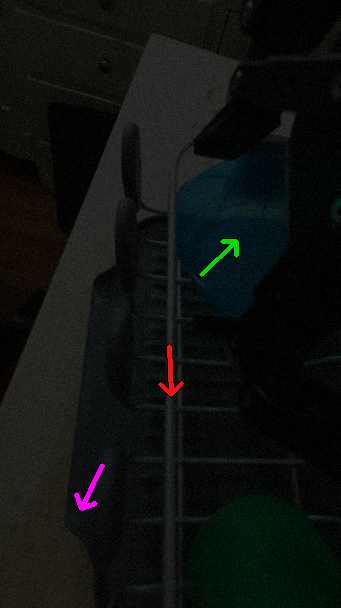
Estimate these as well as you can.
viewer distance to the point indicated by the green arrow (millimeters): 275
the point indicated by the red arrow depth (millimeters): 154
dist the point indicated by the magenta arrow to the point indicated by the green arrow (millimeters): 214
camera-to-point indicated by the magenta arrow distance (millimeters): 217
